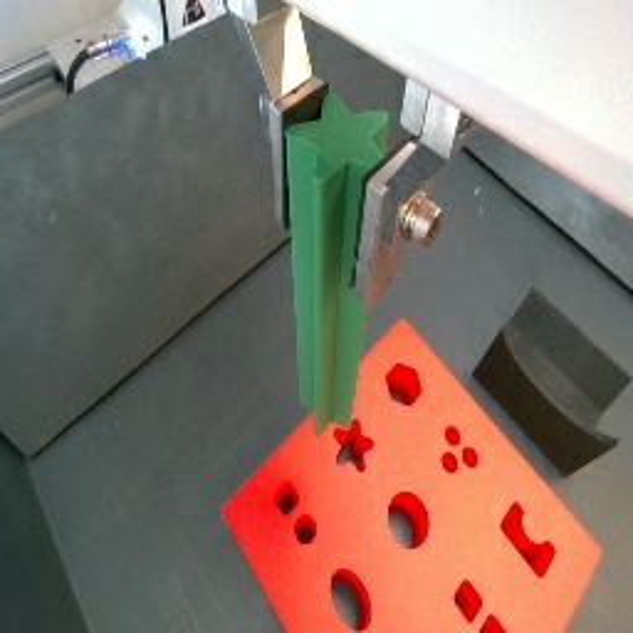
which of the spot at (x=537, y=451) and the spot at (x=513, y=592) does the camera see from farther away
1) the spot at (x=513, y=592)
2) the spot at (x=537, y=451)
2) the spot at (x=537, y=451)
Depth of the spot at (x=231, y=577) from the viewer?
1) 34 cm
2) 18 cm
1) 34 cm
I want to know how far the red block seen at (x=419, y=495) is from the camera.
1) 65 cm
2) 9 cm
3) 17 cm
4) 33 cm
4) 33 cm
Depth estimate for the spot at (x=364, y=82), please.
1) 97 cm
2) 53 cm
2) 53 cm
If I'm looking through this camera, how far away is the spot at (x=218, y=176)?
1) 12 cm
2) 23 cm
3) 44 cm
3) 44 cm
